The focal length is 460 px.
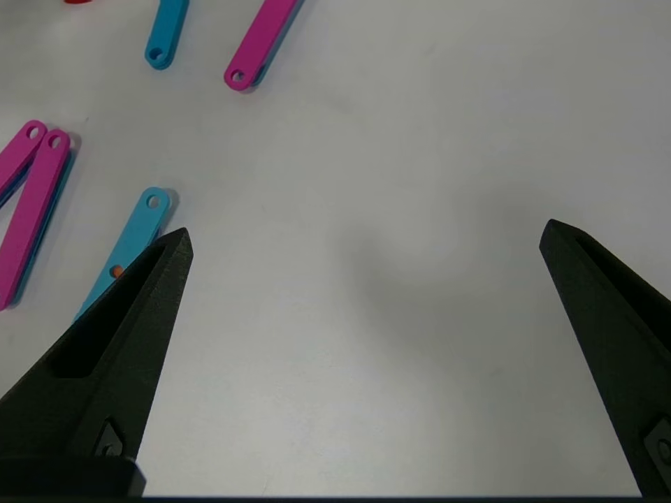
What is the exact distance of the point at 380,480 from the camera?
24.9 centimetres

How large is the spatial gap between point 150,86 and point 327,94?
12.9cm

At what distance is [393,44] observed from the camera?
1.006 feet

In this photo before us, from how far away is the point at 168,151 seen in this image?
1.020 ft

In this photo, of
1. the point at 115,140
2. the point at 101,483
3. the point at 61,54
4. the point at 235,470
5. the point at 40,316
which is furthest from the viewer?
the point at 61,54

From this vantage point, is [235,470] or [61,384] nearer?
[61,384]

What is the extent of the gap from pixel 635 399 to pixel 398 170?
219mm

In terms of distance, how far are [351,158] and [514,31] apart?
0.443 feet

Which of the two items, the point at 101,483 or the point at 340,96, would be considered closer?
the point at 101,483

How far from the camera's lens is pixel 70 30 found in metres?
0.344

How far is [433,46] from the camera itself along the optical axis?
0.303m

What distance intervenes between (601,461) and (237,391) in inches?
8.00

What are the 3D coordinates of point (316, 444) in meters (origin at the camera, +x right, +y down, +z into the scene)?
(-0.011, 0.111, 0.258)

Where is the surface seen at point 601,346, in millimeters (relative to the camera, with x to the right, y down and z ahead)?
(55, 20, 94)

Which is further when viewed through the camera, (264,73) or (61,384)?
(264,73)

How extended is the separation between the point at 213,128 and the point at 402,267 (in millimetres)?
159

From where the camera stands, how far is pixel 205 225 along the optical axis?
0.296 meters

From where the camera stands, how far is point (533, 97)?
287 mm

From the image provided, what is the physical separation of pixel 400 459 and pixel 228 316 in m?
0.131

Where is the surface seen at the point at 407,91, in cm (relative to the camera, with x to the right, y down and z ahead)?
(4.7, -10.4, 29.8)

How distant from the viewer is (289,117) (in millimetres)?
305

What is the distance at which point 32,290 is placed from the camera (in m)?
0.303

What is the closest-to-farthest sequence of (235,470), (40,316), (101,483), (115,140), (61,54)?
(101,483), (235,470), (40,316), (115,140), (61,54)
